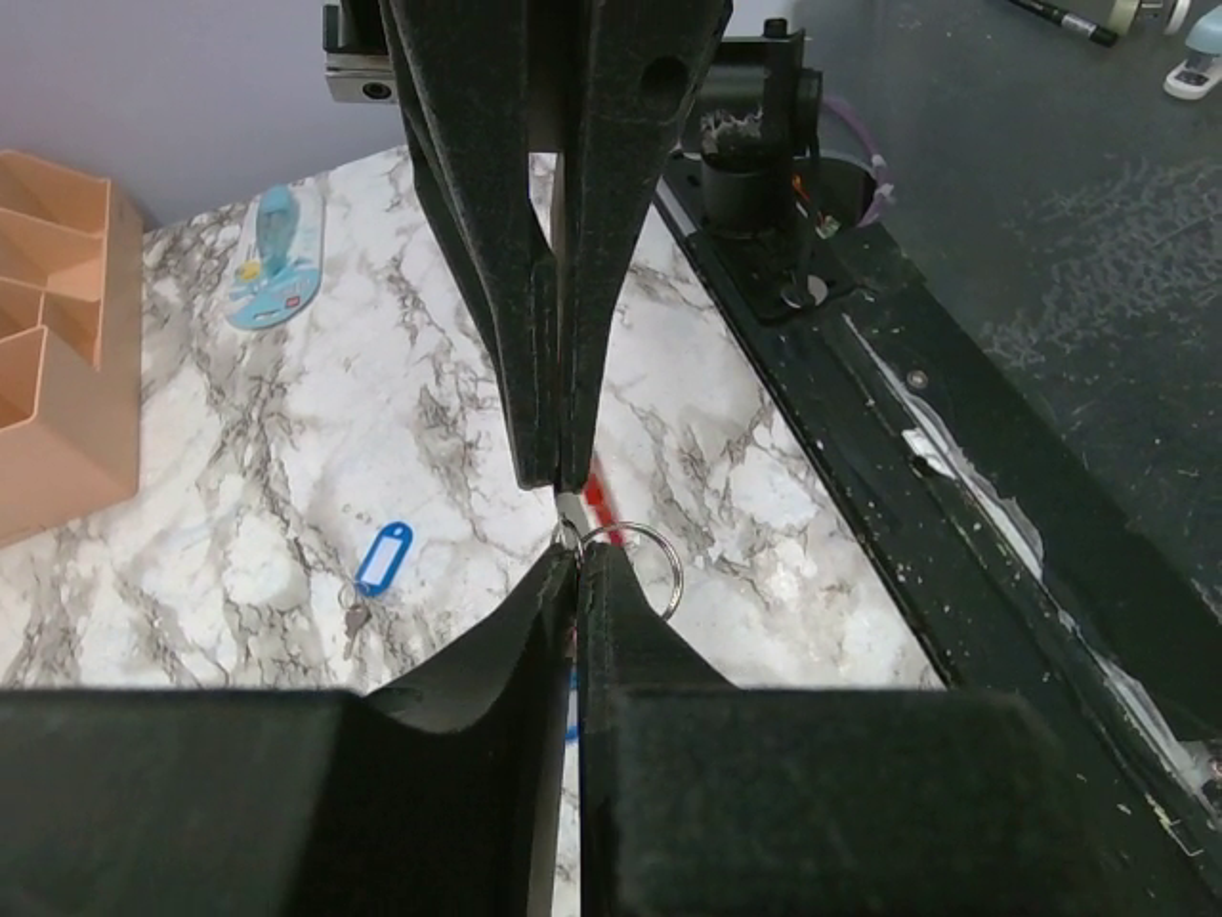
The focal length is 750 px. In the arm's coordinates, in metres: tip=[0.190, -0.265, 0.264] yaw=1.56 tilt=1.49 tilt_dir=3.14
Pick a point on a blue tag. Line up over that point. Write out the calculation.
Blue tag: pixel (392, 543)
Spot straight below the gripper: (696, 810)
Gap right in the image: about -0.171 m
Gap up in the image: about 0.155 m
Image right, in the arm's axes = (cos(yaw), sin(yaw)) = (cos(1.56), sin(1.56)) = (0.011, 1.000)
Image up, in the arm's axes = (-sin(yaw), cos(yaw)) = (-1.000, 0.011)
Move = gap right * image right + gap up * image up = -0.171 * (0.011, 1.000) + 0.155 * (-1.000, 0.011) = (-0.157, -0.169) m
Goal = tip + move = (0.190, -0.265) + (-0.157, -0.169) = (0.033, -0.434) m
Length of the move = sqrt((-0.157)^2 + (-0.169)^2) = 0.231 m
Lined up before moving (within 0.02 m)? 0.231 >= 0.02, so no
